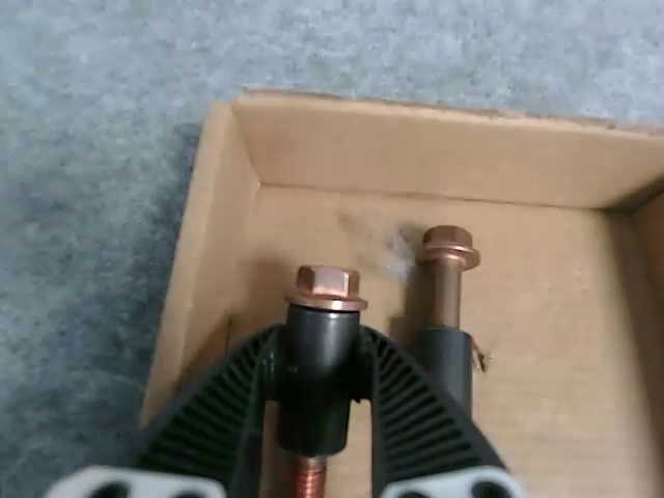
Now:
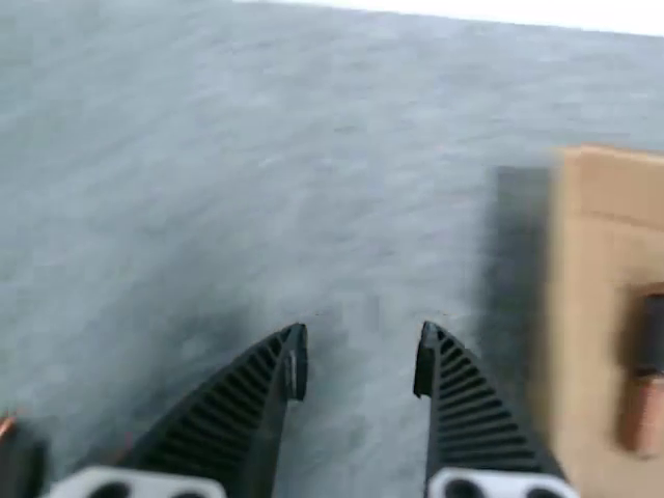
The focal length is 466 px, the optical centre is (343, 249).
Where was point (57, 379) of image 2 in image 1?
out of view
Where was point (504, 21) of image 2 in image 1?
out of view
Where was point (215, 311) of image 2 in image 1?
out of view
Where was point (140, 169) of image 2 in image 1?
out of view
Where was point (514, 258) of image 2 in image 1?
hidden
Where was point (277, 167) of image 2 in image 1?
out of view
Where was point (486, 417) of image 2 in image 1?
on the gripper
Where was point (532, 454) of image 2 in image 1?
on the gripper
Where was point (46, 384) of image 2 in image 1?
out of view
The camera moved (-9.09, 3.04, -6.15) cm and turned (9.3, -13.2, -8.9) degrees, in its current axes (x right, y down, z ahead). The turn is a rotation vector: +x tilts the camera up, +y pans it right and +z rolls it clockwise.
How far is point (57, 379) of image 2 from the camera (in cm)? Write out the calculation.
In image 1: out of view, so can't triangulate
Depth by eye ≈ 19.4 cm
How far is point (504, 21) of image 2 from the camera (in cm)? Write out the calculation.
In image 1: out of view, so can't triangulate
Depth by eye ≈ 32.7 cm
